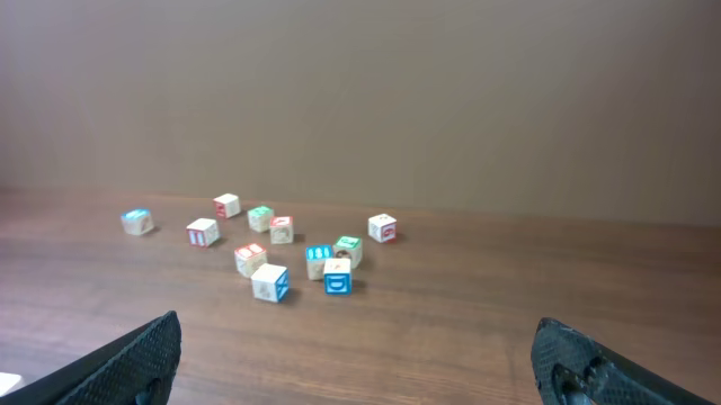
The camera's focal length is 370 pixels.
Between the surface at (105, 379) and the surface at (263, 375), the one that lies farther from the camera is the surface at (263, 375).
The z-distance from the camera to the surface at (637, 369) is 0.066 meters.
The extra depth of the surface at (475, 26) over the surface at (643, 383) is 0.450 meters.
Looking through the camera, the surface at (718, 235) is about 0.523 meters away.
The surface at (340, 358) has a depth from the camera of 0.336 meters.
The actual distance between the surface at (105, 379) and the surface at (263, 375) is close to 0.282 meters.
